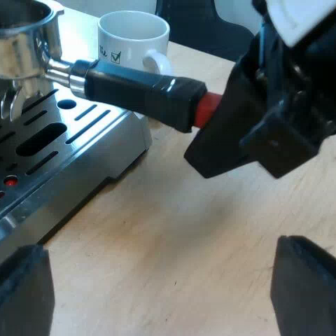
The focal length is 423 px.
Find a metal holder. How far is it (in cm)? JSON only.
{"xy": [10, 42], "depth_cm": 25.8}
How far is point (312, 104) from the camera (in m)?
0.180
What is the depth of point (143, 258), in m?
0.353
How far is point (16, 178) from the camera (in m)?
0.331
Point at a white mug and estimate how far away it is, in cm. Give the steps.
Location: (133, 42)
Edges: (98, 34), (167, 44)
Apparent span = √((167 - 98)² + (44 - 34)²) = 70 px
True span ≈ 7.6 cm
Depth = focal length · true span / apparent span = 423 · 7.6 / 70 = 45.9 cm
